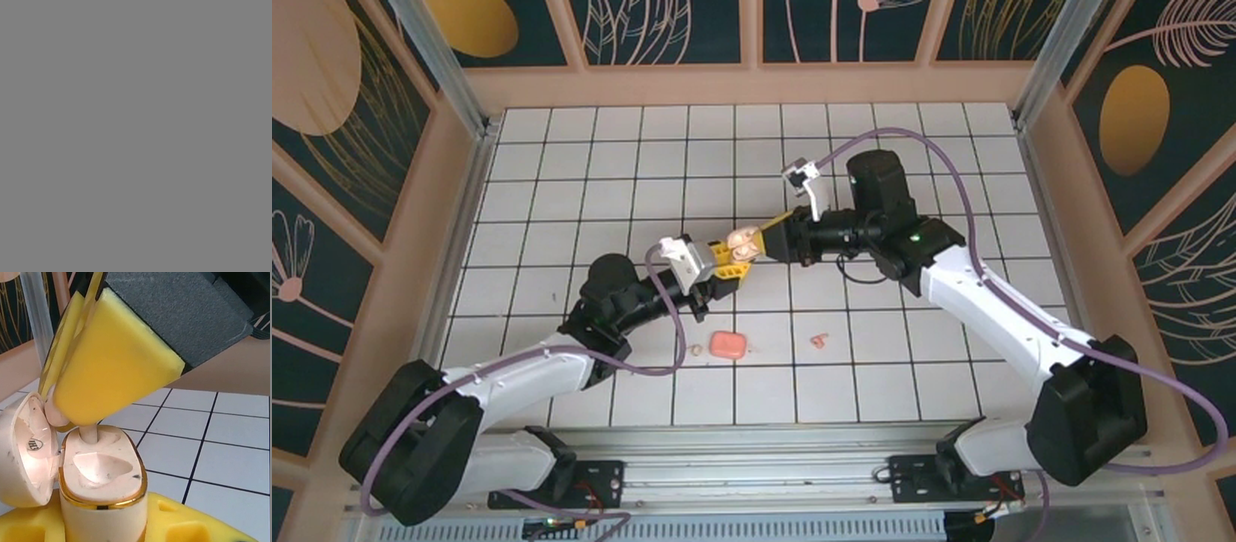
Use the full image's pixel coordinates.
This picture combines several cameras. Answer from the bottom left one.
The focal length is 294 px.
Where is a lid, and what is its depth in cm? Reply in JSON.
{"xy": [19, 454], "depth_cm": 7.6}
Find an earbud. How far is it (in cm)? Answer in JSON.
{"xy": [56, 413], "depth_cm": 10.2}
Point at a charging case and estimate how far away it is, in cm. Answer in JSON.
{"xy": [101, 483], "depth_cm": 7.5}
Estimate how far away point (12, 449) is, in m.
0.074
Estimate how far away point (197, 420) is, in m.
0.548
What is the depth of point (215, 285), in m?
0.103
